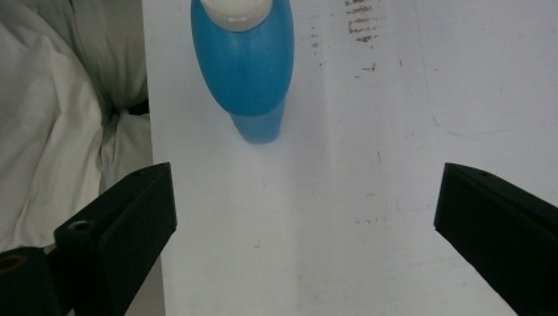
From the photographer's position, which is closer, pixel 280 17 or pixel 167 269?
pixel 280 17

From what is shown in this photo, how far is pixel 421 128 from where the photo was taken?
307mm

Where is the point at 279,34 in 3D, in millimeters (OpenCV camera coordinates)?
(1, -60, 141)

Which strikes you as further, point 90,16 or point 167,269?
point 90,16

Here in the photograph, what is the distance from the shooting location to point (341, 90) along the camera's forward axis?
309 millimetres

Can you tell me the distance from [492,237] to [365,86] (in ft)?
0.845

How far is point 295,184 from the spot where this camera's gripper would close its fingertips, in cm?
19.0

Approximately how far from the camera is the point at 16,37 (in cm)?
34.1

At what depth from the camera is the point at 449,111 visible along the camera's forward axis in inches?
12.14

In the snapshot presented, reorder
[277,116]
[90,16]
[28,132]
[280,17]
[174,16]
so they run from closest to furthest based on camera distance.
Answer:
[280,17]
[277,116]
[174,16]
[28,132]
[90,16]

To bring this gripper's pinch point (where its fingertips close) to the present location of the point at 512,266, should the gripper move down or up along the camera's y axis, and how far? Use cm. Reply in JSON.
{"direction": "down", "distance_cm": 2.0}

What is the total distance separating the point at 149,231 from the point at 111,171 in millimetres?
384

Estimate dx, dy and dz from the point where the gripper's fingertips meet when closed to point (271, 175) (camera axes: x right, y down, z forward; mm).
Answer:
(-16, 13, 189)

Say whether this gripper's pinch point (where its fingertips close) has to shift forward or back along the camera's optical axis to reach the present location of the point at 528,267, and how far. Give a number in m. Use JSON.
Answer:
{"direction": "back", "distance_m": 0.048}

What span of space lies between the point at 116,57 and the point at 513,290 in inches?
20.52

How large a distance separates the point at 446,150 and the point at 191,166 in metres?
0.273

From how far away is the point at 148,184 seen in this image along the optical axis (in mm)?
80

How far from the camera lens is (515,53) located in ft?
1.029

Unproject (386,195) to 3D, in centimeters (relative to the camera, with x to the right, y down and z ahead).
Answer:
(11.3, 4.0, 30.1)

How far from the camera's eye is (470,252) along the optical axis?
0.083m

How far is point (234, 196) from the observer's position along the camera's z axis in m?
0.300

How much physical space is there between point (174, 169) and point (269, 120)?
152 mm

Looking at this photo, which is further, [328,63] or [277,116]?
[328,63]

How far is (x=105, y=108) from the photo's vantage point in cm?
44.4

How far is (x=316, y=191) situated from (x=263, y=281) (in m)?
0.107

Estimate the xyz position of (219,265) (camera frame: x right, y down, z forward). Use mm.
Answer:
(-61, 111, 295)

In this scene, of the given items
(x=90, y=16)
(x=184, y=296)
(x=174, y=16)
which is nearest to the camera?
(x=184, y=296)
